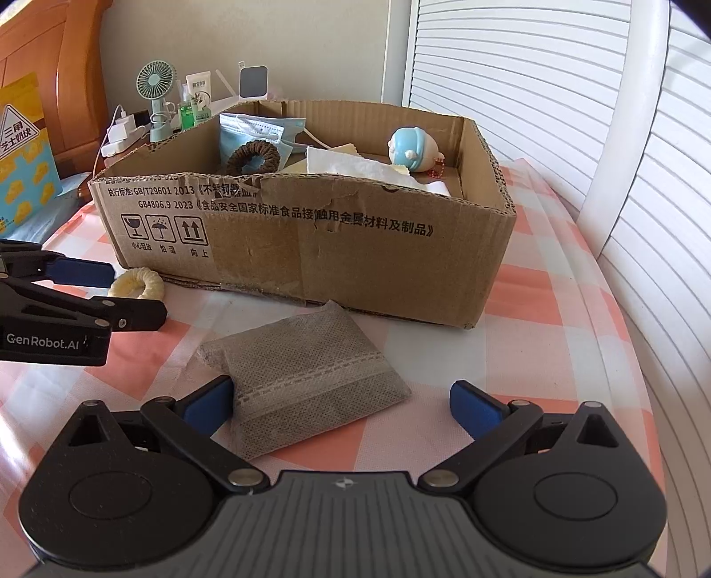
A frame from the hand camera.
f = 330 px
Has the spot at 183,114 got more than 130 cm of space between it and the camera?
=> No.
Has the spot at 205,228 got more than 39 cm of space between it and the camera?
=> No.
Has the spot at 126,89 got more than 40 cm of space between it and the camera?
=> Yes.
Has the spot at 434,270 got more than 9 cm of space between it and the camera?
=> Yes.
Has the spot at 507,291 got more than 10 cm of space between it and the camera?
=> Yes.
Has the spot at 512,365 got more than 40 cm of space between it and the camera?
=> No.
